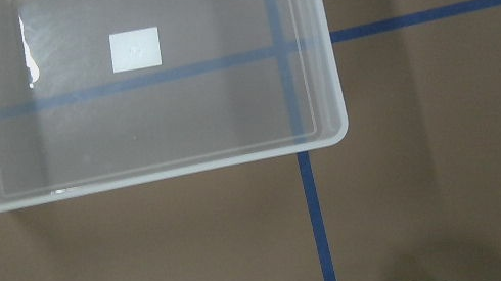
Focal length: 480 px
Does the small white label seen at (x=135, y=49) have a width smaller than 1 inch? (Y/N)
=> N
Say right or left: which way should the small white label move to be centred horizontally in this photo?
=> right
